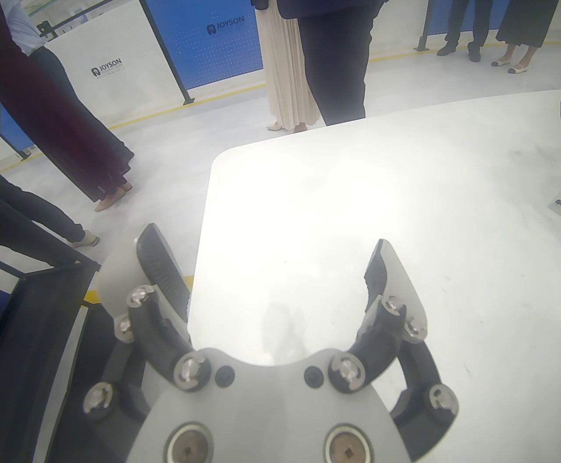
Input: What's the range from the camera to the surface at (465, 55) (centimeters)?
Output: Relative to the camera, the surface at (465, 55) sits at a depth of 207.4 cm.
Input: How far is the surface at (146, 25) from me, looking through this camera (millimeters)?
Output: The camera is separated from the surface at (146, 25) by 1996 mm.
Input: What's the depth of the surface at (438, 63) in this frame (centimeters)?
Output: The surface at (438, 63) has a depth from the camera of 204.0 cm.
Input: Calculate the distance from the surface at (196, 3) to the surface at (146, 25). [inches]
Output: Going straight from the surface at (196, 3) to the surface at (146, 25) covers 22.8 in.
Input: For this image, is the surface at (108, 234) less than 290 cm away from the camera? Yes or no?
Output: Yes
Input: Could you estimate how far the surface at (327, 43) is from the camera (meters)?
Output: Looking through the camera, the surface at (327, 43) is about 0.581 m away.
